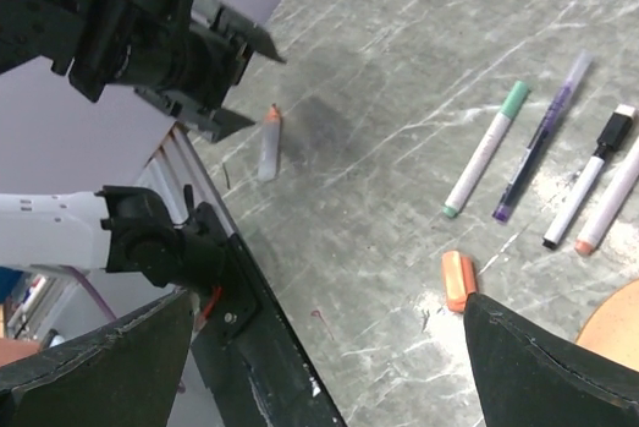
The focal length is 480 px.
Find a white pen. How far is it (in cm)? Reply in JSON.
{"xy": [497, 130], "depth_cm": 39.1}
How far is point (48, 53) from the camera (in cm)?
32.4
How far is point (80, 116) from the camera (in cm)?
67.6
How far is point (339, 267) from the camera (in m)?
0.47
